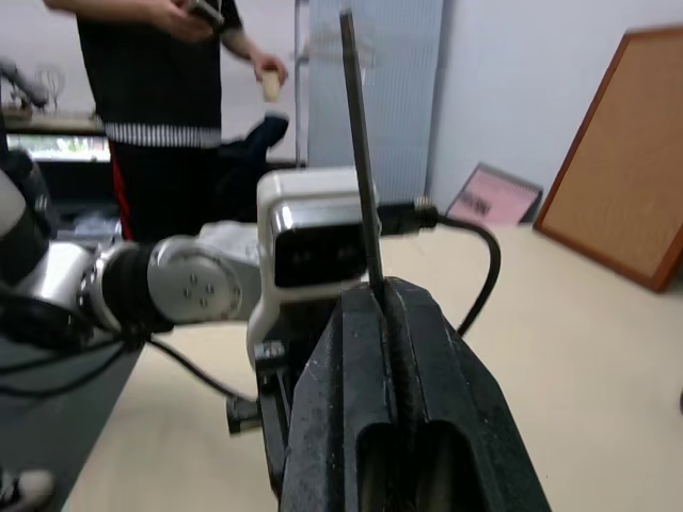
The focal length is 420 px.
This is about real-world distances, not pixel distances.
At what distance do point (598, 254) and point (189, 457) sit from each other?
68.4 centimetres

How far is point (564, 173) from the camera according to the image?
79.0cm

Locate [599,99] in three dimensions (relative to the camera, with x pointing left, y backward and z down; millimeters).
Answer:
(-475, -744, -281)

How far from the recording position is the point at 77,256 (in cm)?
28.8

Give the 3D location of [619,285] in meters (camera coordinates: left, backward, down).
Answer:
(-0.417, -0.608, 0.043)

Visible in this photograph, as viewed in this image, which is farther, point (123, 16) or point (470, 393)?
point (123, 16)

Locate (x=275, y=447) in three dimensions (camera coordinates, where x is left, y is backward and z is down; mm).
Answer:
(21, -146, 67)

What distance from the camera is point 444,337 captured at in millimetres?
71

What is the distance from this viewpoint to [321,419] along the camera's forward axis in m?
0.06

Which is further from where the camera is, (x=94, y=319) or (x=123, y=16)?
(x=123, y=16)

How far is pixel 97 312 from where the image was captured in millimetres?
275

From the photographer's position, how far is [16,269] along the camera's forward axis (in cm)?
26.1

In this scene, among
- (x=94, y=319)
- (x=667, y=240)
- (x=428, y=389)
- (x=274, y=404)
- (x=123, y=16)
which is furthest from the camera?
(x=123, y=16)

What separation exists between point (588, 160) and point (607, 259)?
0.19m

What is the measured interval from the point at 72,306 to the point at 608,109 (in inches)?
33.11

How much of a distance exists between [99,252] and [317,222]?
0.22 metres

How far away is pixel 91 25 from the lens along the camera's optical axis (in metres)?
0.93

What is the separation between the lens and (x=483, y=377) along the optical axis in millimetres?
66

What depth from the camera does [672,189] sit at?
0.59 meters

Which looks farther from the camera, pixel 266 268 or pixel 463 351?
pixel 266 268

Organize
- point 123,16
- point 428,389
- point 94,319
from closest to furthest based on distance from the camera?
point 428,389, point 94,319, point 123,16

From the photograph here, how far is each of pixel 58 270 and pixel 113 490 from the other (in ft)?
0.49
